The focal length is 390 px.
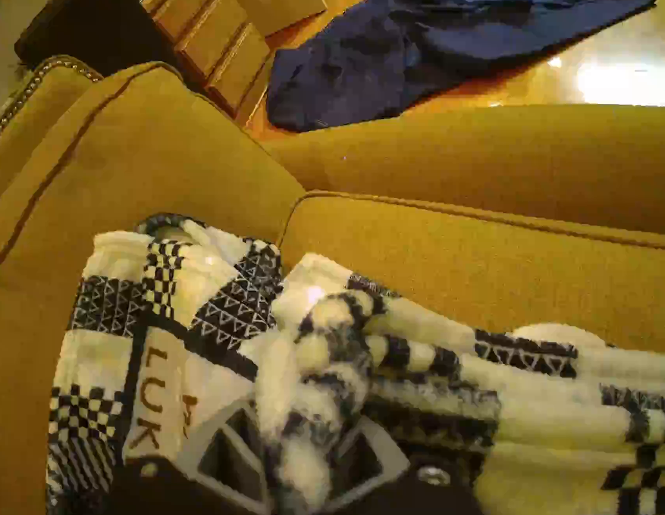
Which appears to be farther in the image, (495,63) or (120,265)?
(495,63)

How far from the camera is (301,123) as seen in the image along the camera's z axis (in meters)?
1.661

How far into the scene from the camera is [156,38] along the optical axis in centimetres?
119.9

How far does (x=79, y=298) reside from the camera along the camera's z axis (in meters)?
0.301

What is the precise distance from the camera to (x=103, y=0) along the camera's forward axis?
96.9cm

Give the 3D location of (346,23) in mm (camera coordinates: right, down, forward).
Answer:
(86, -1171, 1887)

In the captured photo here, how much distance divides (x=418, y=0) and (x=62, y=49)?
147.9cm

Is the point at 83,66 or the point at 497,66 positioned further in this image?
the point at 497,66

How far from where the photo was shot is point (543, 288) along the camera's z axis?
279 mm

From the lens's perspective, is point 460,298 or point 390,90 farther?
point 390,90

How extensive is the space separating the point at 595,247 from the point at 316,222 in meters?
0.240

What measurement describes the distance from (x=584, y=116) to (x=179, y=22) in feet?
5.425

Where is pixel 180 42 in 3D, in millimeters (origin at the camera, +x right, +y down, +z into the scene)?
(-625, -918, 1524)

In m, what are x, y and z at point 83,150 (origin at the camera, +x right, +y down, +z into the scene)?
(-0.245, -0.111, 0.348)

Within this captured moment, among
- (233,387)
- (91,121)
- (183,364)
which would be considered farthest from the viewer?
(91,121)

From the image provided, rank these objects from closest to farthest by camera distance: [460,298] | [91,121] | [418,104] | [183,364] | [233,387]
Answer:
[233,387]
[183,364]
[460,298]
[91,121]
[418,104]

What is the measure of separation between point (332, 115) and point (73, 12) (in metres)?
0.984

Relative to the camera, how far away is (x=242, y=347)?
0.239 m

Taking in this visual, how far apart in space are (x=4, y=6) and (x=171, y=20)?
0.795 meters

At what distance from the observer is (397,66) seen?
5.054 feet

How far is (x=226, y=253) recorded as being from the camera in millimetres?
329

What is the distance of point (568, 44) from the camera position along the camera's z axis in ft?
4.200

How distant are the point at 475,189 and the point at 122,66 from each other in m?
1.181
